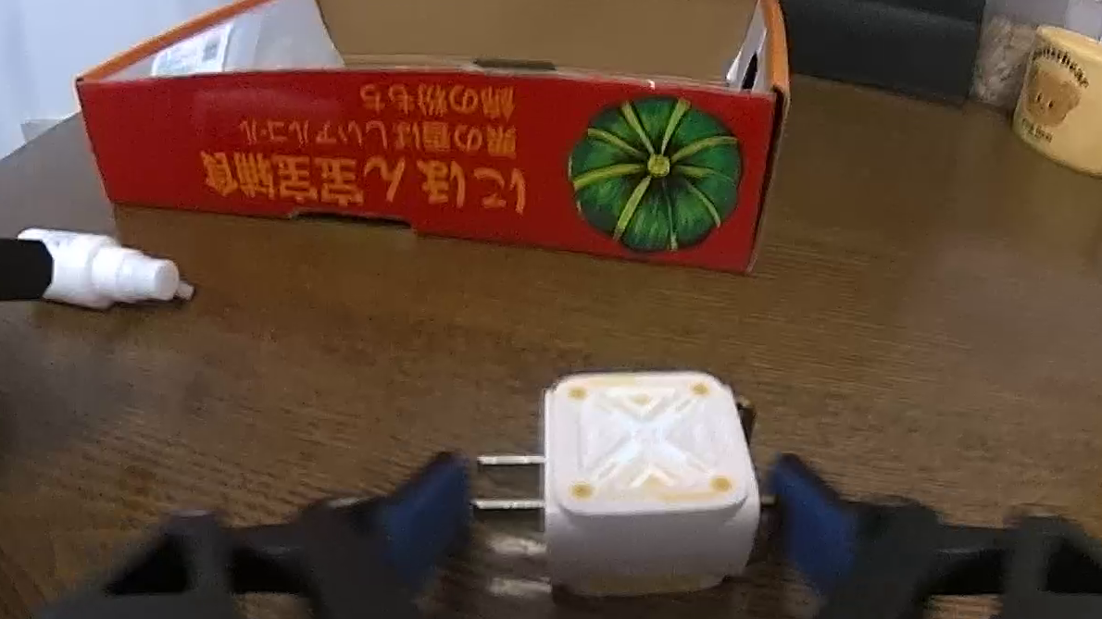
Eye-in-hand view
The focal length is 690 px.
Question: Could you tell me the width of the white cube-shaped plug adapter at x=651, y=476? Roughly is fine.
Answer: 4 centimeters

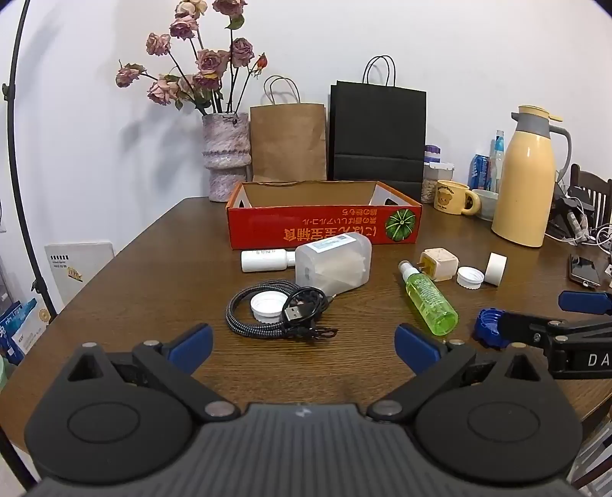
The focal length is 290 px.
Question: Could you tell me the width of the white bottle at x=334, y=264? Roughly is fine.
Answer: 9 centimeters

